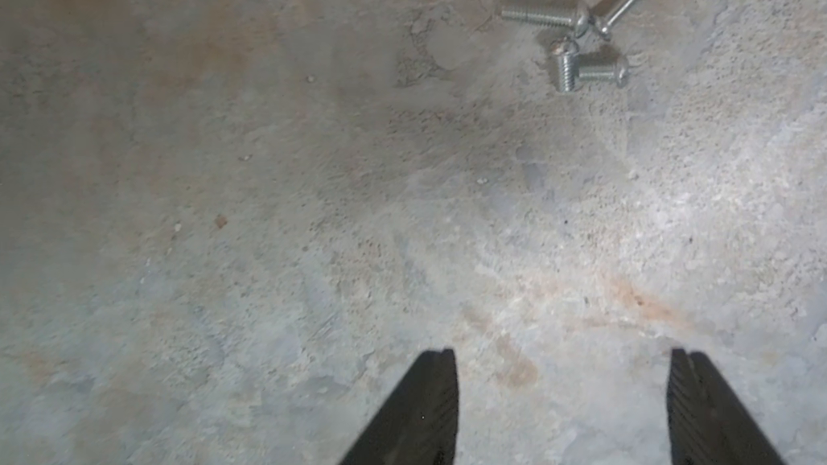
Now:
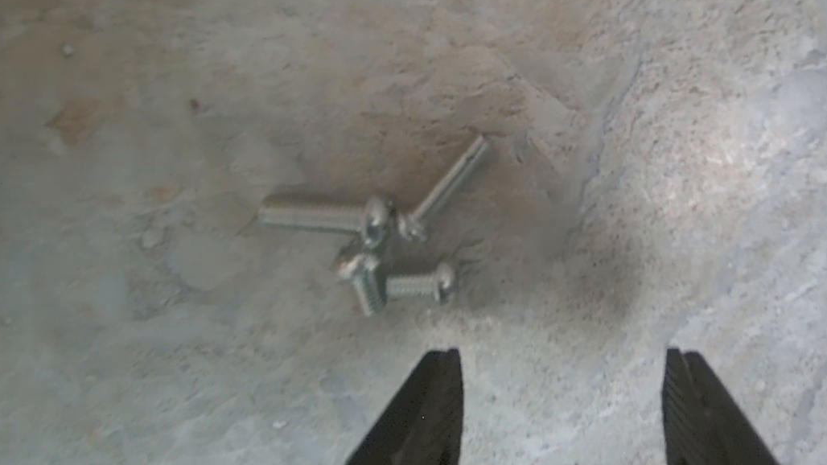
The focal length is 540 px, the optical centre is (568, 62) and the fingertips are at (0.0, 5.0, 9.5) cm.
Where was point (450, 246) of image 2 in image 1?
[621, 51]
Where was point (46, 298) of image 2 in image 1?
[340, 64]
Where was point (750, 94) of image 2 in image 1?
out of view
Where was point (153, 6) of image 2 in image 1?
out of view
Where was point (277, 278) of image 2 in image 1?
[498, 66]
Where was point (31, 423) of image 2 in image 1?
[311, 160]
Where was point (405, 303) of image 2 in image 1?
[586, 90]
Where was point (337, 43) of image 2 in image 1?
out of view
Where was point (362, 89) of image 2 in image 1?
out of view
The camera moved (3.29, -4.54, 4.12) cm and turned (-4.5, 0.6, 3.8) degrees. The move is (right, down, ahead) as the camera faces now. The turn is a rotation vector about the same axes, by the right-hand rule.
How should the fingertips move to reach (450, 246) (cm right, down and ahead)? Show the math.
Match in image 1: (621, 51)
Lens distortion: small
Without the rotation = (621, 51) rotated by (4.5, -0.6, -3.8) degrees = (613, 5)
Shift in y = 5 - 246 = -241 px
Pixels from centre = 5 - 62 = -57 px
Depth = (focal length × move down - pixels from centre × move ahead) / shift = (540 × (-4.54) - (-57) × 4.12) / (-241) = (-2451.6 - (-234.84)) / (-241) = -2216.76 / (-241) = 9.2 cm
Right of the camera ≈ -2.0 cm
Down from the camera ≈ 2.9 cm
Offset = (right, down, depth) - fingertips = (-2.0, 2.9, 9.2) - (0.0, 5.0, 9.5) = (-2.0, -2.1, -0.3) cm
Between the fingers? no
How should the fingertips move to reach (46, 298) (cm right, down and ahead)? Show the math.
Match in image 1: (340, 64)
Lens distortion: small
Without the rotation = (340, 64) rotated by (4.5, -0.6, -3.8) degrees = (332, 37)
Shift in x = 332 - 46 = 286 px
Pixels from centre = 332 - 568 = -236 px
Depth = (focal length × move right - pixels from centre × move ahead) / shift = (540 × 3.29 - (-236) × 4.12) / 286 = (1776.6 - (-972.32)) / 286 = 2748.92 / 286 = 9.6 cm
Right of the camera ≈ -9.3 cm
Down from the camera ≈ 3.9 cm
Offset = (right, down, depth) - fingertips = (-9.3, 3.9, 9.6) - (0.0, 5.0, 9.5) = (-9.3, -1.1, 0.1) cm
Between the fingers? no
